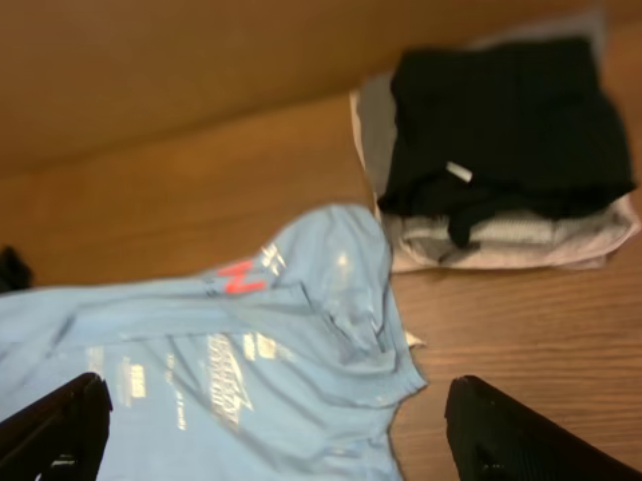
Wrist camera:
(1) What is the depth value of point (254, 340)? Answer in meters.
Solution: About 0.541 m from the camera.
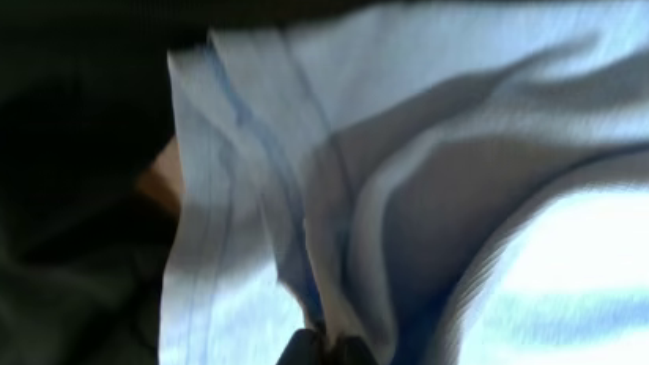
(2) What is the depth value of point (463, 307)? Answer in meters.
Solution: About 0.125 m from the camera.
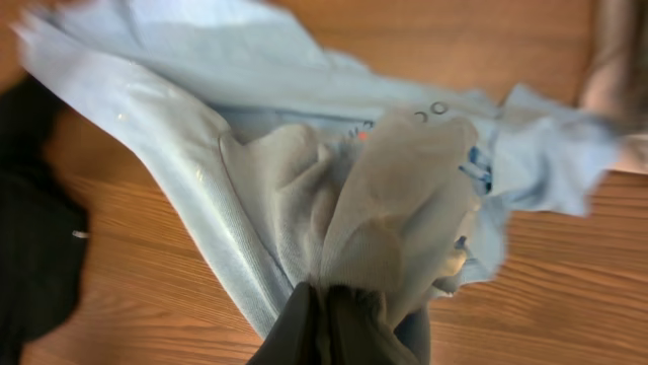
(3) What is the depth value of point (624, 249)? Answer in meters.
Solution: About 0.305 m from the camera.
